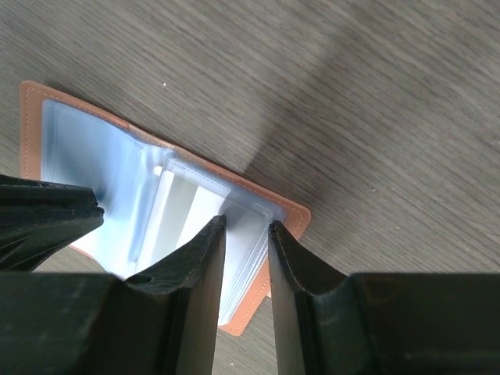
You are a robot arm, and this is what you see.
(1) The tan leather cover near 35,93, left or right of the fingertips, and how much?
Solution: Left by 109mm.
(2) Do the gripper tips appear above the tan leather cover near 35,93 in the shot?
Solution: No.
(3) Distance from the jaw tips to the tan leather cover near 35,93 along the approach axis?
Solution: 55mm.
